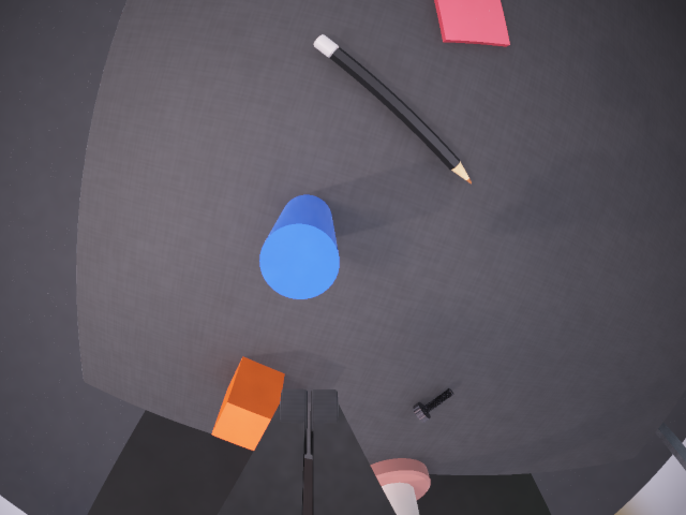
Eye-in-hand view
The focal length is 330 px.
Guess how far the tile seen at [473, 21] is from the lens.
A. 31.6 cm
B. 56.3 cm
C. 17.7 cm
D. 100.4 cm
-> C
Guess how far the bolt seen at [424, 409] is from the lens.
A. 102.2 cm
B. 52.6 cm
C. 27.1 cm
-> C
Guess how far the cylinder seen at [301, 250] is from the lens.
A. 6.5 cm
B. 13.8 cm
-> B
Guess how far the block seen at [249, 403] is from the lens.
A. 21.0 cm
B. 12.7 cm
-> A
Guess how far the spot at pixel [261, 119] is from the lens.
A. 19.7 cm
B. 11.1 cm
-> A
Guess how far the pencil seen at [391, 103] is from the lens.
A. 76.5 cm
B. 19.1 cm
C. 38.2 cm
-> B
